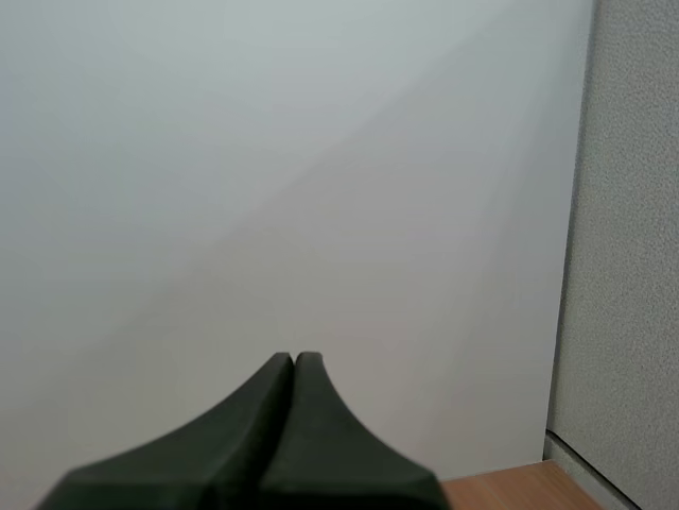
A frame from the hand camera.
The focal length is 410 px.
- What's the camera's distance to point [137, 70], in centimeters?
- Around 33.9 centimeters.
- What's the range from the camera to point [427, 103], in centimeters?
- The depth is 40.5 centimeters.
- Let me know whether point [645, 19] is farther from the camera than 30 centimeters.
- Yes.
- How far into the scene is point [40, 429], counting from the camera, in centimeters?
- It's about 40.1 centimeters away.
